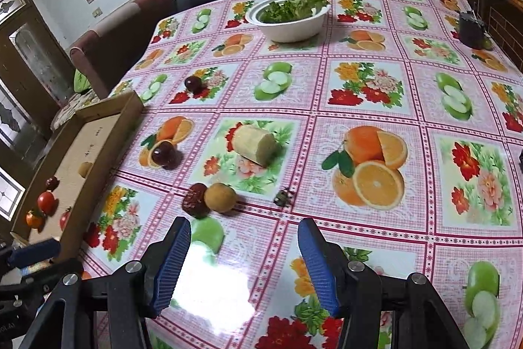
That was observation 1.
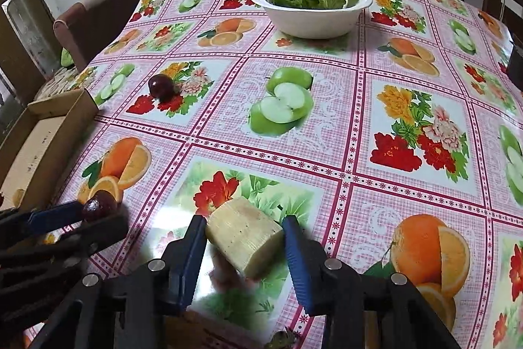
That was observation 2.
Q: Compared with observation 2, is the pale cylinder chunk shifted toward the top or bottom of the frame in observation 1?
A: top
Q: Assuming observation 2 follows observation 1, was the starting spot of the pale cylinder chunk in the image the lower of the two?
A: no
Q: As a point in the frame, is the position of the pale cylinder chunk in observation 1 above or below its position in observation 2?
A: above
